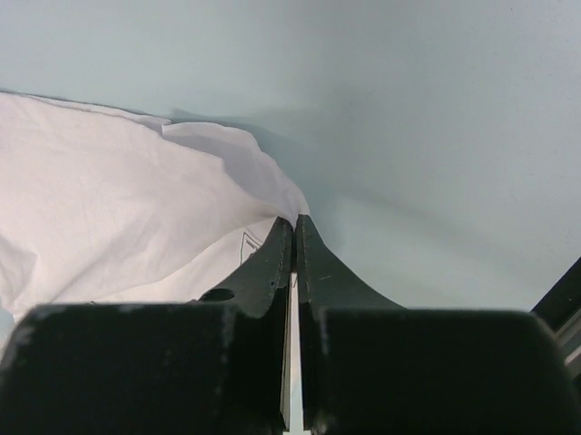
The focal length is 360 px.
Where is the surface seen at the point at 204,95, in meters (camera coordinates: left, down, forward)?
(0.049, -0.068, 0.204)

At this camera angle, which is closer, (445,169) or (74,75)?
(445,169)

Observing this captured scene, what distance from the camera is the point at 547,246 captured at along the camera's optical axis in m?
0.169

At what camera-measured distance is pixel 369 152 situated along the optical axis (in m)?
0.182

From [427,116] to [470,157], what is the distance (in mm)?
29

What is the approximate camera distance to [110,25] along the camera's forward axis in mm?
209

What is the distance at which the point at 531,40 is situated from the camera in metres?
0.141

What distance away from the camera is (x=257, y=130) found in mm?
200

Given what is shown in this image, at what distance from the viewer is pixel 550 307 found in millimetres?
183

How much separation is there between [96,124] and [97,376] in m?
0.232

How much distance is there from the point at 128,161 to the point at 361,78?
0.154 meters

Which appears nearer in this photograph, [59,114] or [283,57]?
[283,57]

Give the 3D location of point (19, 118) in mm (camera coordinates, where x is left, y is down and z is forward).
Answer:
(185, -64, 242)

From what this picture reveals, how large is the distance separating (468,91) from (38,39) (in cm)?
26.6

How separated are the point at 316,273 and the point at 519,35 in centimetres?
13.7

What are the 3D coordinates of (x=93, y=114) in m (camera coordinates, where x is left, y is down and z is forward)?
(0.126, -0.063, 0.227)

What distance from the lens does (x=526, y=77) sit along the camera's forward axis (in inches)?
5.73

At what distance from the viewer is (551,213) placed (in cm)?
16.2

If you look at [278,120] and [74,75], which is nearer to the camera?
[278,120]

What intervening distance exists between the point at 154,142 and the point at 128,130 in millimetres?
21

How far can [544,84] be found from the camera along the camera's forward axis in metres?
0.144
